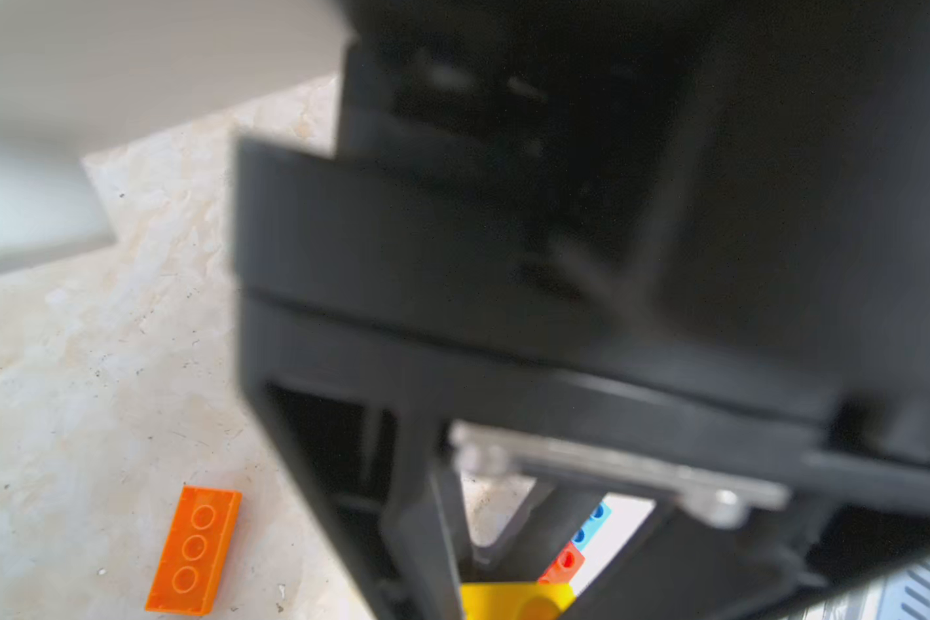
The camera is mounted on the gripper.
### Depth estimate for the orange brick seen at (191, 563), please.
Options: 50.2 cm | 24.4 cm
24.4 cm

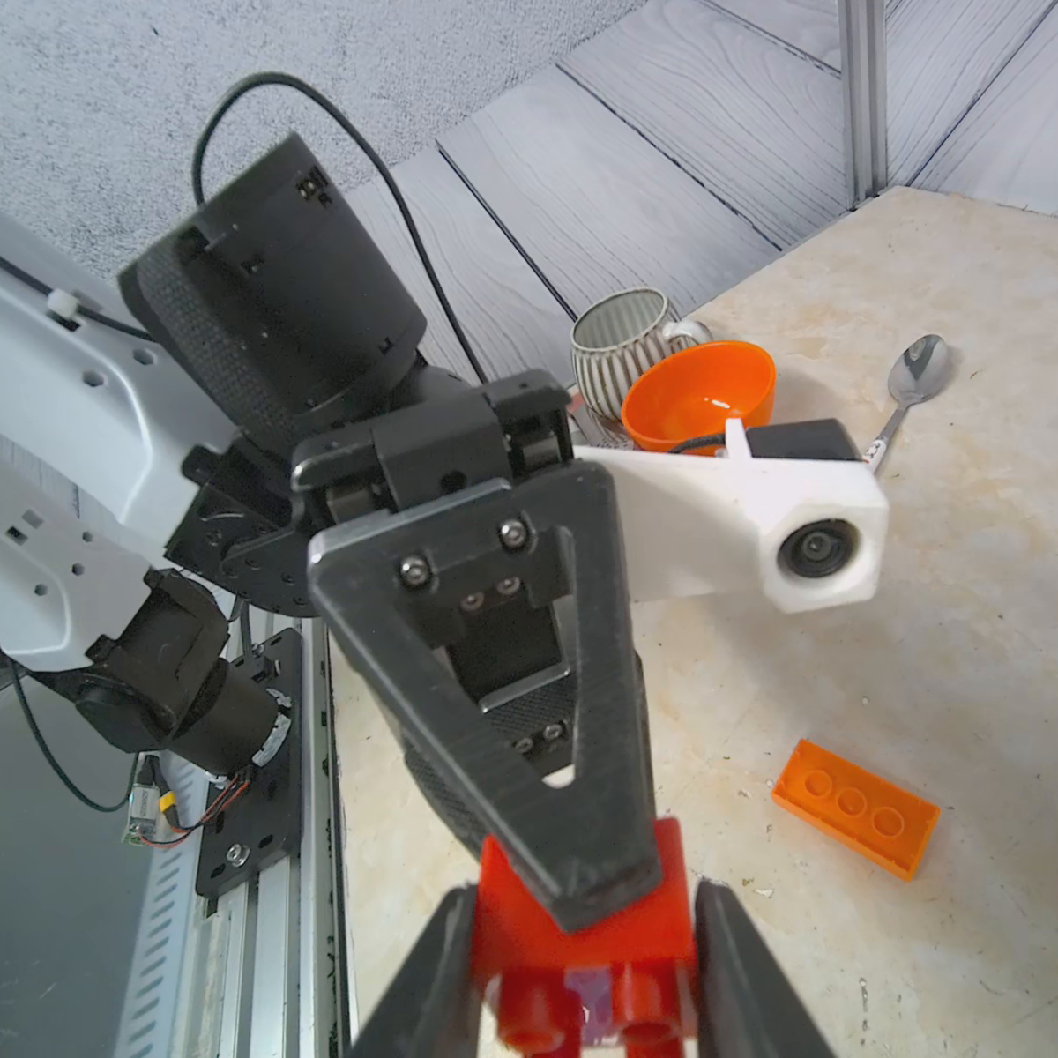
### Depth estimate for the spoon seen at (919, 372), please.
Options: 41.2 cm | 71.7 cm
41.2 cm

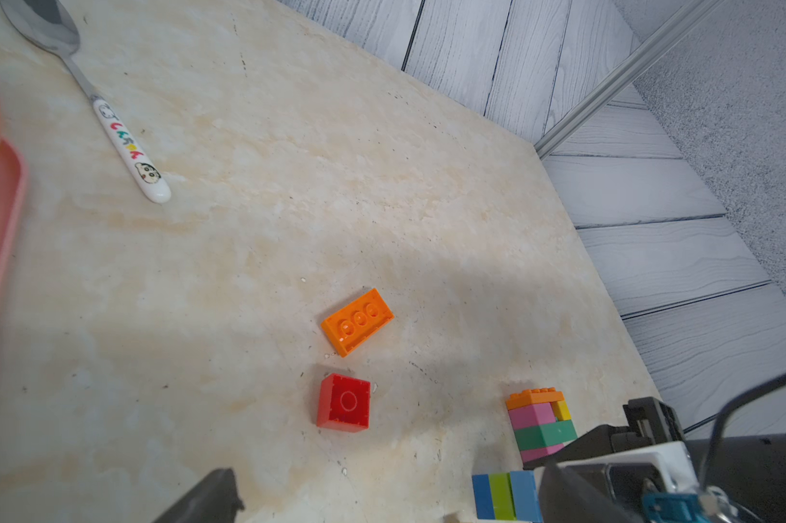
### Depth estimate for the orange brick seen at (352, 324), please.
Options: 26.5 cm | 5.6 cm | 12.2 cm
26.5 cm

